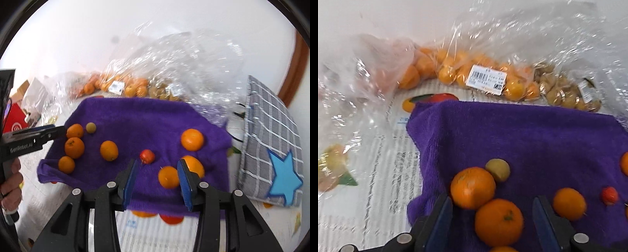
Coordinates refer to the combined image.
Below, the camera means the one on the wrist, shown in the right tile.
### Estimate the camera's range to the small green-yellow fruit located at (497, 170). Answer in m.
Somewhere near 0.197 metres.

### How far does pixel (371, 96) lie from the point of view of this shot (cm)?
23.4 centimetres.

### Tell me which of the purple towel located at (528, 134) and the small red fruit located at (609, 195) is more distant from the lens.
It's the purple towel.

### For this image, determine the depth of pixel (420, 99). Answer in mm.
About 288 millimetres from the camera.

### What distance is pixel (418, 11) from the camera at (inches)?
It's about 12.1 inches away.

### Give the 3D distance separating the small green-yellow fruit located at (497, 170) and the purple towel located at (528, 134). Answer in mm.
~85 millimetres

